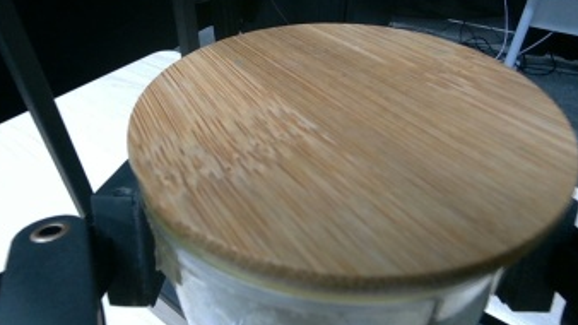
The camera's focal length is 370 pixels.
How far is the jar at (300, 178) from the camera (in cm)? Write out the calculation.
Physical size: about 7.7 cm
Edges: (137, 178), (577, 178)
Size in the image = 577 - 137 = 440 px
Distance from the camera = focal length * physical size / size in the image = 370 * 7.7 / 440 = 6.5 cm
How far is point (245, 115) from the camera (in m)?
0.08
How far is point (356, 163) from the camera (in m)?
0.07
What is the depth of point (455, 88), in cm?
8.7
